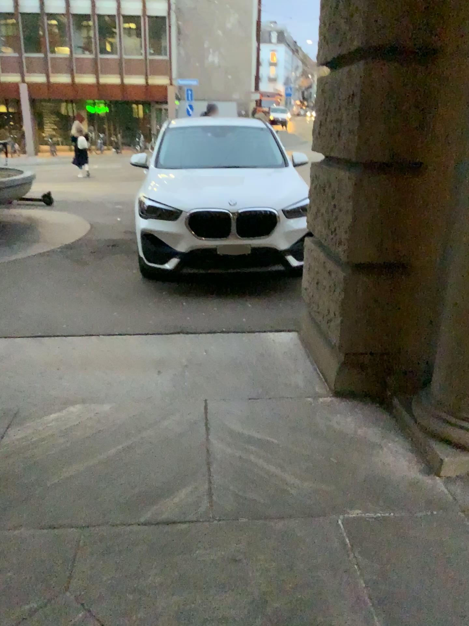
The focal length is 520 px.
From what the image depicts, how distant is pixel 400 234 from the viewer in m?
2.70

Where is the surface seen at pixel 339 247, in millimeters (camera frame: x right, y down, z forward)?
(572, -319, 2809)

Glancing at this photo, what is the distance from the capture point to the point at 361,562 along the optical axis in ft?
6.00

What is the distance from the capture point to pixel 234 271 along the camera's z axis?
4969 mm

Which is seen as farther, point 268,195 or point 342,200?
point 268,195

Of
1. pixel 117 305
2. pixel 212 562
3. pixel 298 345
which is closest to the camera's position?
pixel 212 562

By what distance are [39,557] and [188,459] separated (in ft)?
2.46

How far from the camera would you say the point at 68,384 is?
122 inches

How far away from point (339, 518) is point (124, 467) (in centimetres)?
95

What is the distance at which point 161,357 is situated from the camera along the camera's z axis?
3.50m

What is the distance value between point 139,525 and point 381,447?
1.20m

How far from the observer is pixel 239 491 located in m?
2.17

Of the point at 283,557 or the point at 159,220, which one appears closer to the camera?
the point at 283,557

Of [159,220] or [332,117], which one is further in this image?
[159,220]

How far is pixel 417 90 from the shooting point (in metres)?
2.47

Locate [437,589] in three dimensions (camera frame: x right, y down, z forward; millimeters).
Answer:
(679, 943, 1735)

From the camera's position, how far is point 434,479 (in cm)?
226

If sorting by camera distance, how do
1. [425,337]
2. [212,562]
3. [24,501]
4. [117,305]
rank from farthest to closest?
[117,305] → [425,337] → [24,501] → [212,562]

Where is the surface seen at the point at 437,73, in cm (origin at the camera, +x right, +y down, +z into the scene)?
(96, -109, 244)

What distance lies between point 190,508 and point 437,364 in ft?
4.36

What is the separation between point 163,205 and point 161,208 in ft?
0.11

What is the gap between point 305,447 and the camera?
2490 mm

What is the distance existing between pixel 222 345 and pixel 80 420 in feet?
4.25
